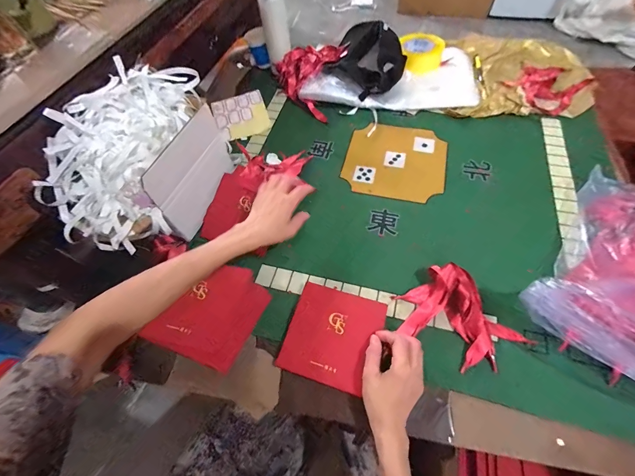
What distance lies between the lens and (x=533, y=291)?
0.390 metres

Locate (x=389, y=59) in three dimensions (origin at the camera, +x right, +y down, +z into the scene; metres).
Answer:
(0.179, -0.443, 0.727)

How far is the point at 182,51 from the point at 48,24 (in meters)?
0.216

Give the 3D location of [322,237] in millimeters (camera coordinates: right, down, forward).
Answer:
(9, 0, 595)

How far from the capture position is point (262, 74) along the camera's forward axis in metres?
0.865

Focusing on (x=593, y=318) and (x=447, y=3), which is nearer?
(x=593, y=318)

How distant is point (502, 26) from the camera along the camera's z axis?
168.3 cm

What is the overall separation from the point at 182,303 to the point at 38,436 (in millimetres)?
229

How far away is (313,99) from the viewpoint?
72.2 cm

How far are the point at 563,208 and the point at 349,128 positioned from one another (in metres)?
0.466

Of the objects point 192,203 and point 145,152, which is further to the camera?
point 192,203

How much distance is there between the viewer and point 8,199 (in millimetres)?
404

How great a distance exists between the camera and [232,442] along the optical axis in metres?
0.506

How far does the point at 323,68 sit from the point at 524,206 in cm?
57.8

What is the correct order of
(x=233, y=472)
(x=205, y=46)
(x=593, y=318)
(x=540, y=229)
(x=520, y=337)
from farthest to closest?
(x=205, y=46) > (x=540, y=229) > (x=233, y=472) > (x=520, y=337) > (x=593, y=318)

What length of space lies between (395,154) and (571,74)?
1.743 feet

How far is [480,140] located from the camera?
25.61 inches

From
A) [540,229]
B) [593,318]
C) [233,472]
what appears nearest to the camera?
[593,318]

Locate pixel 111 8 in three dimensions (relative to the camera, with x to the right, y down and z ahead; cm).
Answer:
(-38.1, -42.5, 54.2)

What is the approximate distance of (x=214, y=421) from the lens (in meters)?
0.518

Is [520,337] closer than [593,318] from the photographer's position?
No

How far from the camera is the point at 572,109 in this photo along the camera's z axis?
2.231ft

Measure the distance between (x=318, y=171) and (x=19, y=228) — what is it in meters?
0.502
